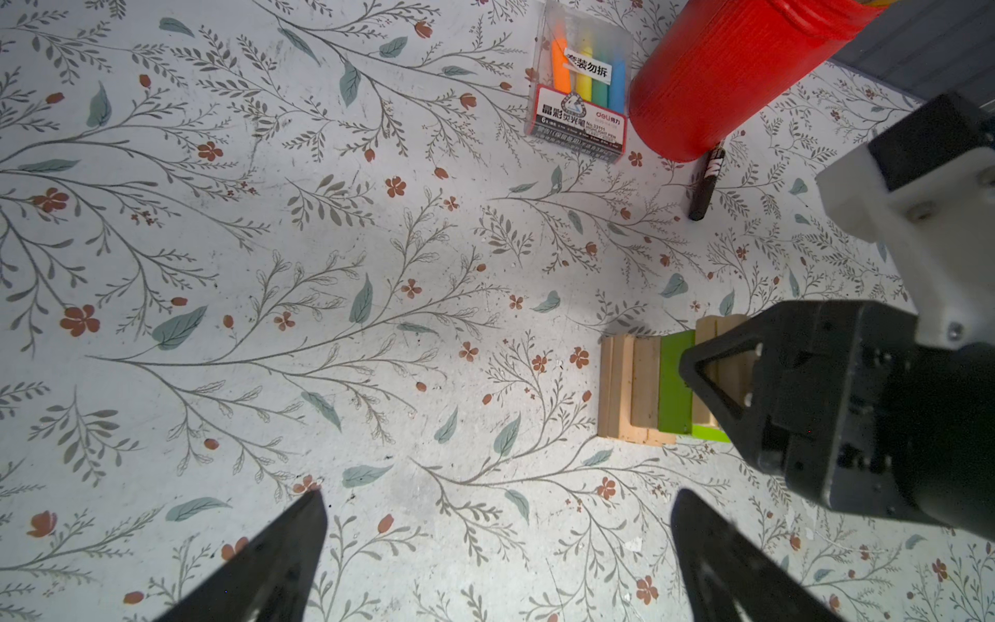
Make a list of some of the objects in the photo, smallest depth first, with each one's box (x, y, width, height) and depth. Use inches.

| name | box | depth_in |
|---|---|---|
| wooden block | [692, 314, 64, 115] | 7.5 |
| wooden block | [630, 337, 31, 92] | 9.6 |
| wooden block | [598, 335, 78, 111] | 10.5 |
| red cylindrical container | [629, 0, 256, 162] | 10.8 |
| highlighter pen pack | [524, 0, 109, 162] | 13.1 |
| black marker | [688, 143, 38, 78] | 13.6 |

